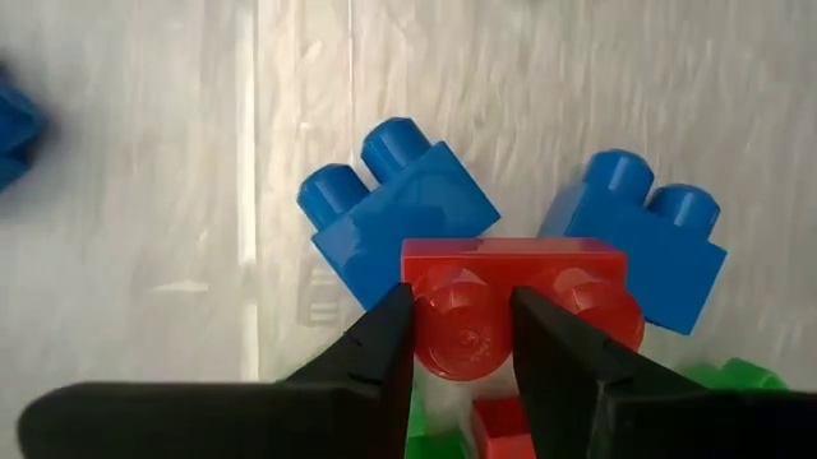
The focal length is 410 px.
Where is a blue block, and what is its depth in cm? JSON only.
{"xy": [427, 203], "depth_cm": 15.5}
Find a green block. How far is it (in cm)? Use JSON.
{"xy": [738, 375], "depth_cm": 16.9}
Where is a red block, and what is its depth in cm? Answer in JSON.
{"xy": [464, 273], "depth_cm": 10.2}
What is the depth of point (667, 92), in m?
0.194
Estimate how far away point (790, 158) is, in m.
0.197
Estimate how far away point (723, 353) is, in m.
0.196
